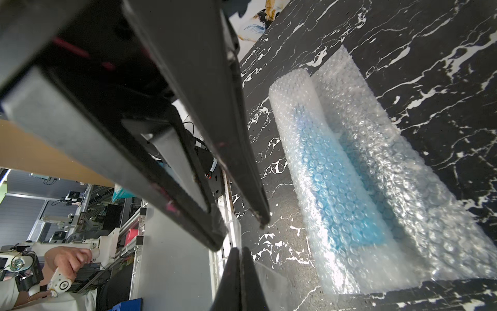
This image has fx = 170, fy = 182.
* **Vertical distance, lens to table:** 10.7 inches
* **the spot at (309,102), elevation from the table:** 1.6 inches
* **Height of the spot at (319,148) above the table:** 2.1 inches
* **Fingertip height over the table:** 7.7 inches
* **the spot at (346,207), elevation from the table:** 2.1 inches
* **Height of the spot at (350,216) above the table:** 2.1 inches
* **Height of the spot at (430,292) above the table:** 0.0 inches
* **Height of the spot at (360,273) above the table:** 2.3 inches
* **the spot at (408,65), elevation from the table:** 0.0 inches
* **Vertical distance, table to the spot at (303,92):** 1.7 inches
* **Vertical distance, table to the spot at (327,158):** 2.0 inches
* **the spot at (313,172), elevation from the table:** 2.4 inches
